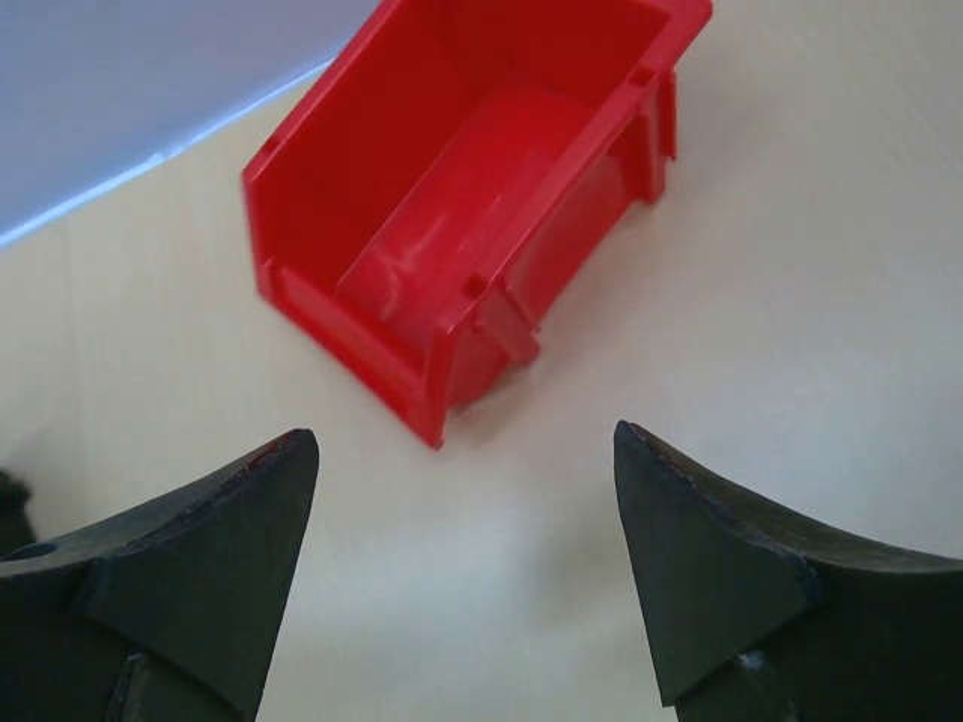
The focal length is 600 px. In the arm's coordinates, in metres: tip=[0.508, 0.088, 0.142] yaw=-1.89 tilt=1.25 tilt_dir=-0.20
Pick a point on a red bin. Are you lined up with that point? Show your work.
Red bin: pixel (467, 226)
Going straight down, the gripper lands at: (557, 498)
Offset right in the picture ≈ -0.035 m
Offset up in the picture ≈ 0.132 m
Picture right, in the arm's axes = (cos(yaw), sin(yaw)) = (cos(-1.89), sin(-1.89)) = (-0.314, -0.949)
Picture up, in the arm's axes = (-sin(yaw), cos(yaw)) = (0.949, -0.314)
Move = offset right * picture right + offset up * picture up = -0.035 * (-0.314, -0.949) + 0.132 * (0.949, -0.314) = (0.136, -0.008) m
Goal = tip + move = (0.508, 0.088) + (0.136, -0.008) = (0.644, 0.080) m
Distance to move = sqrt(0.136^2 + (-0.008)^2) = 0.136 m
Lined up (within 0.02 m)? 0.136 >= 0.02, so no
